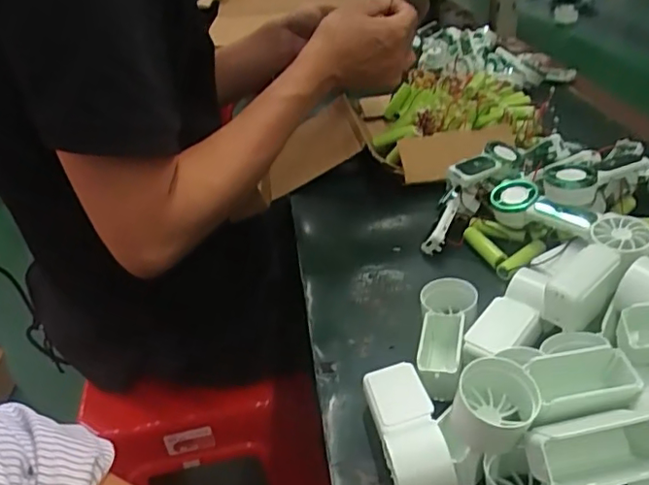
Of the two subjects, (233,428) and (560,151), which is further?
(233,428)

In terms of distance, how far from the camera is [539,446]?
27.4 centimetres

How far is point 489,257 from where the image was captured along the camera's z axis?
19.21 inches

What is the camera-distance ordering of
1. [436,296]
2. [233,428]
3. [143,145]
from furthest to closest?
[233,428]
[143,145]
[436,296]

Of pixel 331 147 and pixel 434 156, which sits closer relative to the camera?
pixel 434 156

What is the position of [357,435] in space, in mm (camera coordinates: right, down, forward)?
(21, 122, 369)

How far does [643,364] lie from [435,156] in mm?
341

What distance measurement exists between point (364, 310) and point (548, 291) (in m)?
0.142

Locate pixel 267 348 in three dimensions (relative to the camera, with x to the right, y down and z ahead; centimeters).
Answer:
(-8.9, 16.7, 91.6)

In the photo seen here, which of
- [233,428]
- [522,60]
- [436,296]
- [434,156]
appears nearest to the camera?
[436,296]

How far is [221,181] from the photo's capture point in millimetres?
526

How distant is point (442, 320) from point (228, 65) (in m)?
0.676

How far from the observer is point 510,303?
410mm

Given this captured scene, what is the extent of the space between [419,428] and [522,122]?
0.441 metres

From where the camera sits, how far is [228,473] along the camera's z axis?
31.75 inches

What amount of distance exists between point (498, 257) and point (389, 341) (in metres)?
0.124

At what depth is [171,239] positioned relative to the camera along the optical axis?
1.636ft

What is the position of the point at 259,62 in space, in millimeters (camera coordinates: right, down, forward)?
(-97, -270, 875)

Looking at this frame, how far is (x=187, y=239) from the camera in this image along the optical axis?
505 millimetres

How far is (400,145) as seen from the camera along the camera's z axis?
2.114 feet

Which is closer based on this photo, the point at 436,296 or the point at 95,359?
the point at 436,296

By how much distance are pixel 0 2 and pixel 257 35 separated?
41.5 cm

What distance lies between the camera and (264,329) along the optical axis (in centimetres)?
90.3
